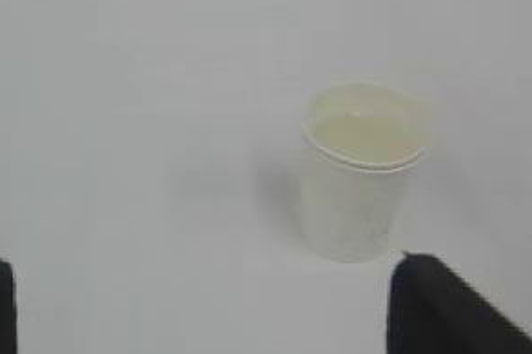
Q1. More than 30 millimeters wide: is that true of the paper cup?
A1. Yes

Q2. Tell me the actual length of the paper cup. (Unit: millimeters) Roughly is fine. Just the number.
A2. 102

Q3. What's the depth to the paper cup in millimeters? Roughly is fine. Just the number.
A3. 462

